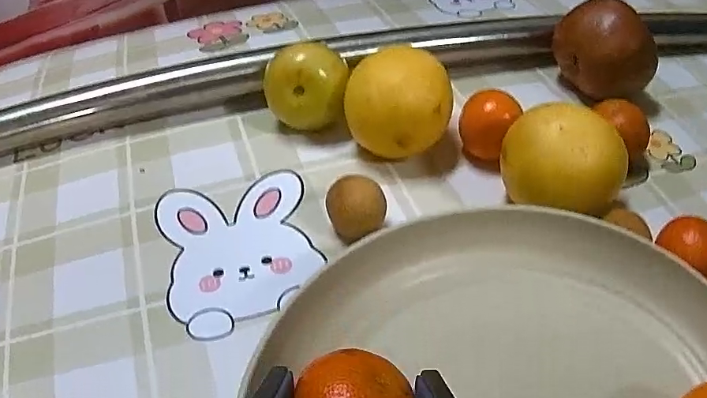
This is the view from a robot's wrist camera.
the yellow fruit at [399, 98] est. width: 5.3 cm
lens-to-plate at [557, 315] distance: 22.4 cm
